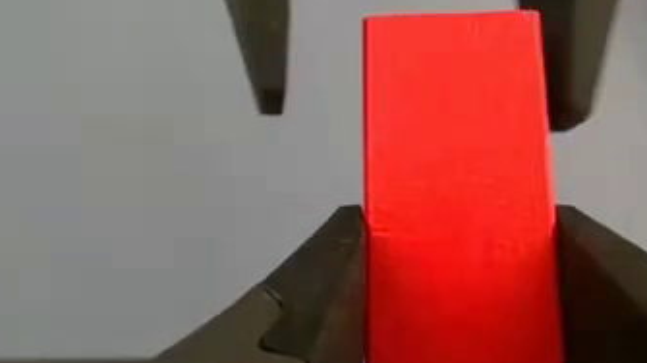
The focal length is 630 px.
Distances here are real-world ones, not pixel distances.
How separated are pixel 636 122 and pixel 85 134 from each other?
0.993ft

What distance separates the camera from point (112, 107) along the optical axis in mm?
276

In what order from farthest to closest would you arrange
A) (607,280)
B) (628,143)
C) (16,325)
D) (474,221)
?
(628,143) > (16,325) > (474,221) > (607,280)

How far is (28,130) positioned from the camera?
26.1 cm

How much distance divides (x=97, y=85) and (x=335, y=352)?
23.5 centimetres

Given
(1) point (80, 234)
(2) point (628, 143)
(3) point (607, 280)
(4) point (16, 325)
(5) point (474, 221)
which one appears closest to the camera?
(3) point (607, 280)

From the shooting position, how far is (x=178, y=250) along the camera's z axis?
0.828 ft

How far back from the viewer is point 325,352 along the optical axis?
69mm

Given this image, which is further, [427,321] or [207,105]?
[207,105]

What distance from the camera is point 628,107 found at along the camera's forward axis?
14.39 inches

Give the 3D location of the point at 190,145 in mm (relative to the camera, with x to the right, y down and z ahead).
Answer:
(-56, -16, 276)

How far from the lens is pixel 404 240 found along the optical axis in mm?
97

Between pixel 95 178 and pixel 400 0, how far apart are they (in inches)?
7.75

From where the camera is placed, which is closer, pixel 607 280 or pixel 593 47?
pixel 607 280

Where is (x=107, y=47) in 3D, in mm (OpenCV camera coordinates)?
(-97, -61, 290)

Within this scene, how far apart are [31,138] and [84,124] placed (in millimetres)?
20

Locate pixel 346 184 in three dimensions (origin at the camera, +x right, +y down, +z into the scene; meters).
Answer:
(0.011, 0.001, 0.287)

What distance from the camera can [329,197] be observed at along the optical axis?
28.1 cm

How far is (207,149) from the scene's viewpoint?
0.278m

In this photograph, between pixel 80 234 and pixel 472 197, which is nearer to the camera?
pixel 472 197

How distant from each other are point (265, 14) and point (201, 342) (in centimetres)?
5.4

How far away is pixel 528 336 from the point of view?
0.305 ft
